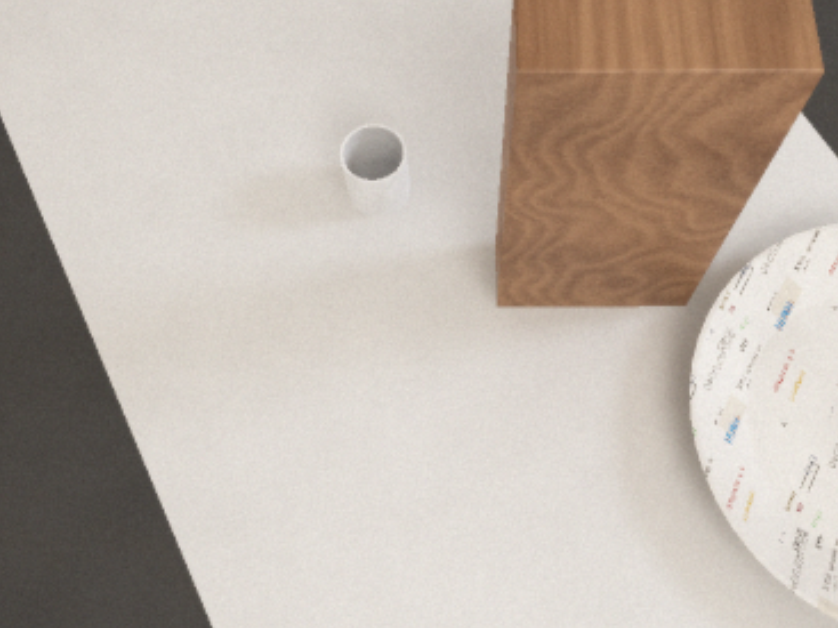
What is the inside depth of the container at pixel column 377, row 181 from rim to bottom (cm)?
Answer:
roughly 3.8 centimeters
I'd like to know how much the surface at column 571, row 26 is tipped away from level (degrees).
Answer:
roughly 0 degrees
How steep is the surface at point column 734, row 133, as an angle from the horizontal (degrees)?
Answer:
roughly 90 degrees
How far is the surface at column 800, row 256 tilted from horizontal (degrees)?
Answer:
roughly 36 degrees
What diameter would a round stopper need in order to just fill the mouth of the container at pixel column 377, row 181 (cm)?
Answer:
roughly 3.3 centimeters
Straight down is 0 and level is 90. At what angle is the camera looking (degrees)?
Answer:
roughly 19 degrees
